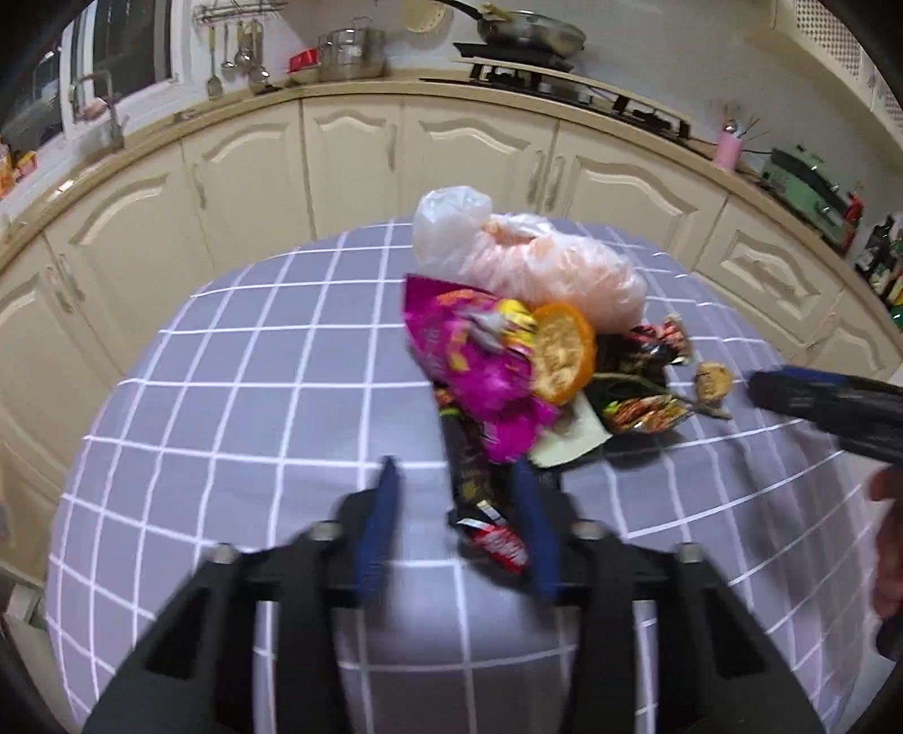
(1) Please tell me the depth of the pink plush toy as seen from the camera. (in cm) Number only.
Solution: Pink plush toy not found.
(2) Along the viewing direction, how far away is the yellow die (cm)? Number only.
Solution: Not in this picture.
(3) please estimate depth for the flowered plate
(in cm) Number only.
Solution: Not in this picture.
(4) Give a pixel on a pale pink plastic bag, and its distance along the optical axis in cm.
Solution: 524,266, 13.9 centimetres
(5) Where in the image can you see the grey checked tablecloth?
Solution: 225,396
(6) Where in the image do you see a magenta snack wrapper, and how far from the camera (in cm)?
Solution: 474,360, 12.7 centimetres
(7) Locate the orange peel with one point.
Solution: 565,352
